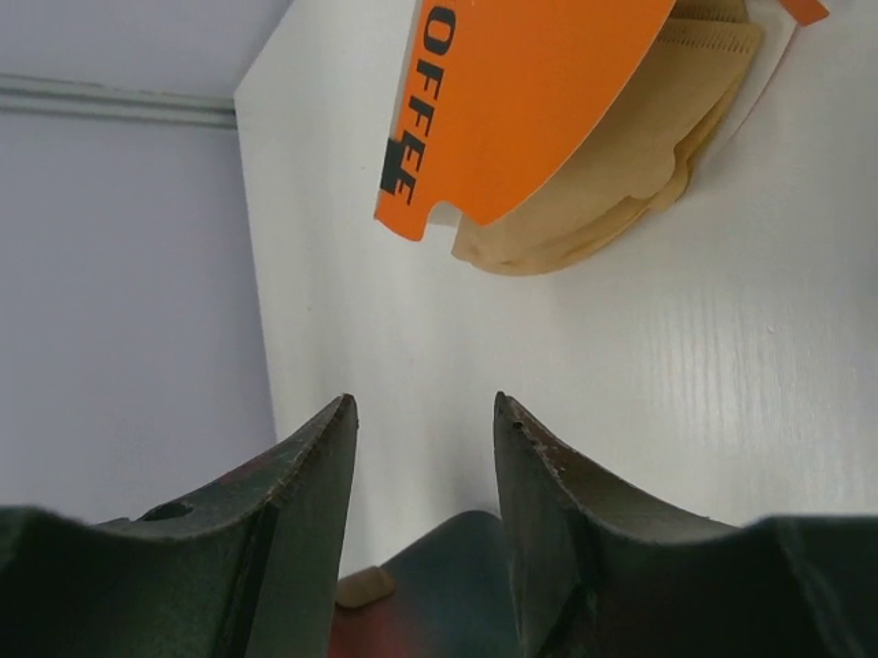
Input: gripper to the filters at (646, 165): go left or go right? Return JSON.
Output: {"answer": "right"}
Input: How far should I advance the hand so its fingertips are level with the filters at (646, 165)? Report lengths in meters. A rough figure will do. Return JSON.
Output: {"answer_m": 0.08}
